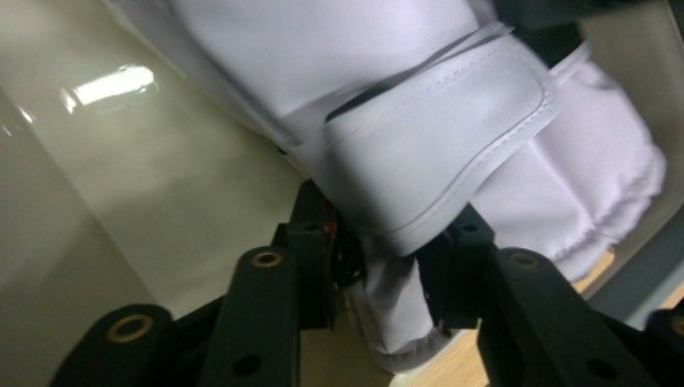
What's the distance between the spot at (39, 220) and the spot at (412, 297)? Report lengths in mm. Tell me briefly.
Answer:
123 mm
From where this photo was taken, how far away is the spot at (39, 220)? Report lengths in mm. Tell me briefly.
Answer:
116 mm from the camera.
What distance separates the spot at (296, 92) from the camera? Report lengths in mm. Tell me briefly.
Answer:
81 mm from the camera.
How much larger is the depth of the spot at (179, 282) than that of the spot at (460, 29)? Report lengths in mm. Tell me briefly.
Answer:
41 mm.
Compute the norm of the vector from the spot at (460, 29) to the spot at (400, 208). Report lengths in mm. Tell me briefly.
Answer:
Straight line: 50 mm.
